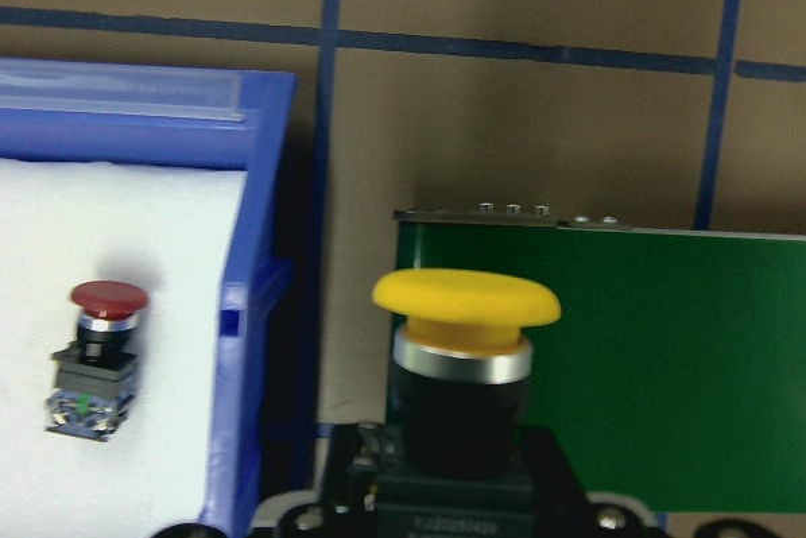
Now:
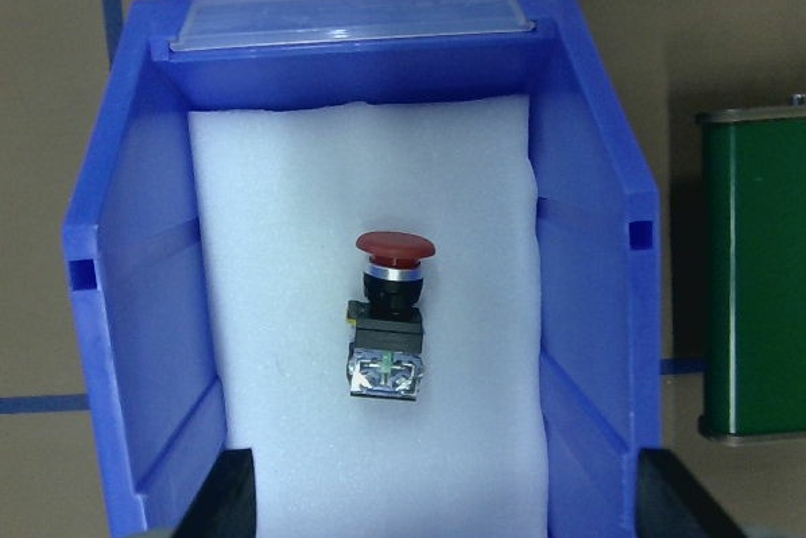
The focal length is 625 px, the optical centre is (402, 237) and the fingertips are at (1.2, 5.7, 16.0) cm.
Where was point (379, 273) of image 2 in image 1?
[84, 323]
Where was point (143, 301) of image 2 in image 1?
out of view
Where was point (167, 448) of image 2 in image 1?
out of view
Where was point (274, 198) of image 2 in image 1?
[14, 240]
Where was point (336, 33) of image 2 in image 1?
[77, 103]
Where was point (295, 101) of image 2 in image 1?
[47, 155]
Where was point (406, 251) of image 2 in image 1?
[112, 304]
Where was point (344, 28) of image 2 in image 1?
[85, 100]
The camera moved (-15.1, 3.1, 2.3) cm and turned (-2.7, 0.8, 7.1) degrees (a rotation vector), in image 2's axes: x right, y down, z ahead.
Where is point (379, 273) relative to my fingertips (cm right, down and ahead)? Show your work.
In image 1: (84, 323)
Lens distortion: small
Corrected for the turn = (84, 323) rotated by (2.7, -0.8, -7.1) degrees = (86, 333)
Disparity in x = 86 - 379 = -293 px
Pixels from centre = 86 - 402 = -316 px
Depth = (focal length * move right - pixels from centre * move ahead) / disparity = (625 * (-15.1) - (-316) * 2.3) / (-293) = (-9437.5 - (-726.8)) / (-293) = -8710.7 / (-293) = 29.7 cm
Right of the camera = (x - centre x) * depth / focal length = (379 - 402) * 29.7 / 625 = -1.1 cm
Down from the camera = (y - centre y) * depth / focal length = (273 - 237) * 29.7 / 625 = 1.7 cm
From the fingertips = (right, down, depth) - fingertips = (-1.1, 1.7, 29.7) - (1.2, 5.7, 16.0) = (-2.3, -4.0, 13.7) cm
Between the fingers? no
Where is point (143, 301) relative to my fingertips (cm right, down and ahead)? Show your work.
In image 1: out of view, so can't triangulate
Depth ~ 24.6 cm
Right of the camera = (x - centre x) * depth / focal length = (143 - 402) * 24.6 / 625 = -10.2 cm
Down from the camera = (y - centre y) * depth / focal length = (301 - 237) * 24.6 / 625 = 2.5 cm
From the fingertips = (right, down, depth) - fingertips = (-10.2, 2.5, 24.6) - (1.2, 5.7, 16.0) = (-11.4, -3.2, 8.6) cm
Between the fingers? no
